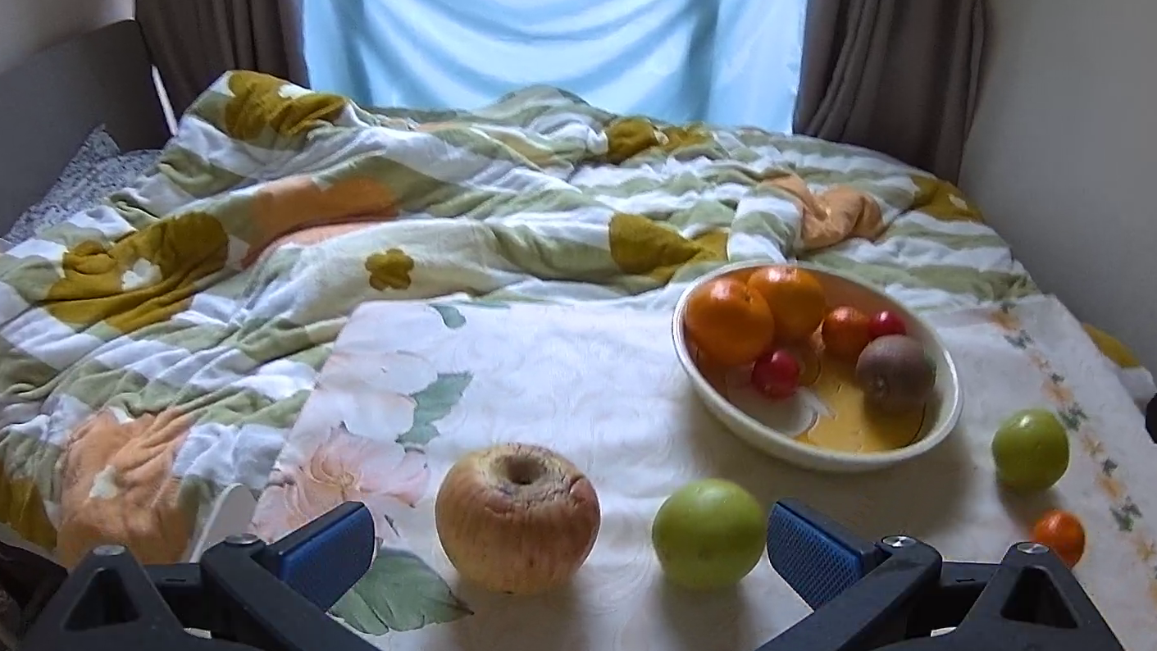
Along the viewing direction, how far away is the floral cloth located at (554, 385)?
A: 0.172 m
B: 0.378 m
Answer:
B: 0.378 m
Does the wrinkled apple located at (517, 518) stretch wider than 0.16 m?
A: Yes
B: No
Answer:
B: No
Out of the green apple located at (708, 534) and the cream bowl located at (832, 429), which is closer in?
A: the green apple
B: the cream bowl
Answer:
A: the green apple
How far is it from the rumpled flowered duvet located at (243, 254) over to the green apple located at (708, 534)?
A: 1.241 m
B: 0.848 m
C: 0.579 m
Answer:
B: 0.848 m
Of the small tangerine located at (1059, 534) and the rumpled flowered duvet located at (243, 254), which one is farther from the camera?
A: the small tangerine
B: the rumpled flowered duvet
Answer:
B: the rumpled flowered duvet
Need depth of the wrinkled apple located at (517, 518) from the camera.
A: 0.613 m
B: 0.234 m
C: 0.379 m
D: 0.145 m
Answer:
B: 0.234 m
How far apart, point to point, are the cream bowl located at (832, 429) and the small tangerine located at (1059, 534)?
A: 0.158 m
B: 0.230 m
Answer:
A: 0.158 m
